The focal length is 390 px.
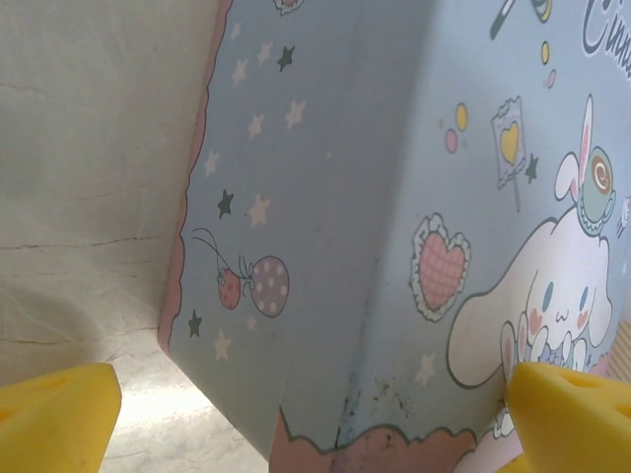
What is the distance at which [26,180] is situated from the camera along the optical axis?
3.37 inches

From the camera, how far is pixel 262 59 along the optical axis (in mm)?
83

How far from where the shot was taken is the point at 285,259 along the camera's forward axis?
0.235 ft

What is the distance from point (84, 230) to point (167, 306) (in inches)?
1.15

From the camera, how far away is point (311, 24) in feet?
0.23

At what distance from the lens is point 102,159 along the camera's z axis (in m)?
0.10

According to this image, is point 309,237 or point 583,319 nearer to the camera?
point 309,237

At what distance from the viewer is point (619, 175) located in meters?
0.12

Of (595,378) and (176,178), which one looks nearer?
(595,378)

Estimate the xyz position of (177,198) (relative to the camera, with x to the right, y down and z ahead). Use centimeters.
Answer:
(-3.7, -1.1, 10.9)

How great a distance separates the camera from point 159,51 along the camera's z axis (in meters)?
0.10

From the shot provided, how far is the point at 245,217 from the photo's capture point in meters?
0.08

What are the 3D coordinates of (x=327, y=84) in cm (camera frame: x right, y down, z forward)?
(0.3, -2.7, 6.7)

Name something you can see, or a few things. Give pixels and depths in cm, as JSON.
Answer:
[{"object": "tin", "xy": [394, 246], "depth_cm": 5.5}]

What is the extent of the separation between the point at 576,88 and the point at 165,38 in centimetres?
10.0

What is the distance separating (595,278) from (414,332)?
0.330ft

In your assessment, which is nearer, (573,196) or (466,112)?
(466,112)

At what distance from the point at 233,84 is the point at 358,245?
58 millimetres
